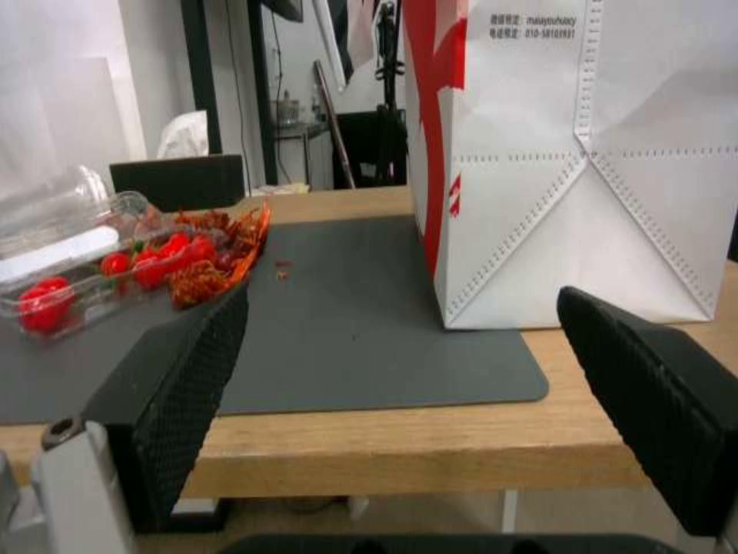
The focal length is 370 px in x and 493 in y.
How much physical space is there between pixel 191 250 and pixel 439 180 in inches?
11.30

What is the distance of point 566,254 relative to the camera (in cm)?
26.5

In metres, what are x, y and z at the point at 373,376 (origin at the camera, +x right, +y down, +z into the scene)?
(0.002, 0.049, 0.243)

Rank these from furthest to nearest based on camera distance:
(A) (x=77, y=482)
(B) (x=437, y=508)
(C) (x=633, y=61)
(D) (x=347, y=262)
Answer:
(B) (x=437, y=508) > (D) (x=347, y=262) > (C) (x=633, y=61) > (A) (x=77, y=482)

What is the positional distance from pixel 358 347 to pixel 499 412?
108mm

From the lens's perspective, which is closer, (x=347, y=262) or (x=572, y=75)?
(x=572, y=75)

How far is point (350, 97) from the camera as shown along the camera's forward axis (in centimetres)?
264.7

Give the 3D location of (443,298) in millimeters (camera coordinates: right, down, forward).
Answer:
(55, 12, 279)

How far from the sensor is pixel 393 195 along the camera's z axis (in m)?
0.736

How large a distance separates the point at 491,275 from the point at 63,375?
32.0cm

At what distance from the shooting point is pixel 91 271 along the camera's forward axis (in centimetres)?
39.4

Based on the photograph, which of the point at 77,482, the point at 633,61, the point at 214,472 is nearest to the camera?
the point at 77,482

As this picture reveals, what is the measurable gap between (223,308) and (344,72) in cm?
127.6

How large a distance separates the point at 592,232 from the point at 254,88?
1308mm

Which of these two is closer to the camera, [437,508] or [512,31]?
[512,31]

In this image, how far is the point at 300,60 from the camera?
2573 mm

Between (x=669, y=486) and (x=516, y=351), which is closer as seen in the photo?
(x=669, y=486)

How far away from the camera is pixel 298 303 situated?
345 mm

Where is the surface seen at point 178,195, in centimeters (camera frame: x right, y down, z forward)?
(-38.4, -12.2, 74.2)

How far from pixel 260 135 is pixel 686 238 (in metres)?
1.365

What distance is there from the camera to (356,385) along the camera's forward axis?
0.236m

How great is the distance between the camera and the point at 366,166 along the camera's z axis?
2683mm

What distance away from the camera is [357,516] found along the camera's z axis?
43.01 inches
